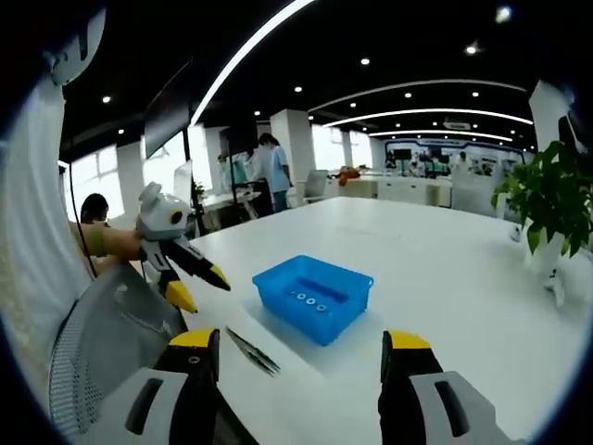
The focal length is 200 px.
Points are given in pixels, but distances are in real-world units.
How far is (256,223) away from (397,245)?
61.4 cm

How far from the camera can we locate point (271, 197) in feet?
8.532

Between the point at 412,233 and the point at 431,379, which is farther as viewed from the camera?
the point at 412,233

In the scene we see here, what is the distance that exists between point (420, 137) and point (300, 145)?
11.708 feet

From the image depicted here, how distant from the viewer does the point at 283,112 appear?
11.587 feet

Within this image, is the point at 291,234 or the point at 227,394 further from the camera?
the point at 291,234

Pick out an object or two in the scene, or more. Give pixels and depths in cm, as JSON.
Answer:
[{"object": "container", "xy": [316, 295], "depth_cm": 33.7}, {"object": "tweezers", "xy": [252, 349], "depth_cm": 23.3}]

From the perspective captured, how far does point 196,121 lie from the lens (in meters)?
3.311

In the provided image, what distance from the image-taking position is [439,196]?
294.0 centimetres

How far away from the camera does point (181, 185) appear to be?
84.8cm

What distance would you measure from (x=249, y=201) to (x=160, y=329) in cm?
224.5

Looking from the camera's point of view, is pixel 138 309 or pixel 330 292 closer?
pixel 138 309

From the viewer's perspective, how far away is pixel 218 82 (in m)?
1.865

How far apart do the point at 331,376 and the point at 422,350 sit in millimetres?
132

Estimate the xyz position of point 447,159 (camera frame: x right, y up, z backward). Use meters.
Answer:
(3.783, 1.965, -3.605)

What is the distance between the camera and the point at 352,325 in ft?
0.853

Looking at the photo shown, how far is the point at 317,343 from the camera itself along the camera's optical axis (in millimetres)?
237

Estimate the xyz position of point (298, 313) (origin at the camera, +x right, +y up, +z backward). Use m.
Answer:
(0.000, -0.101, -0.246)
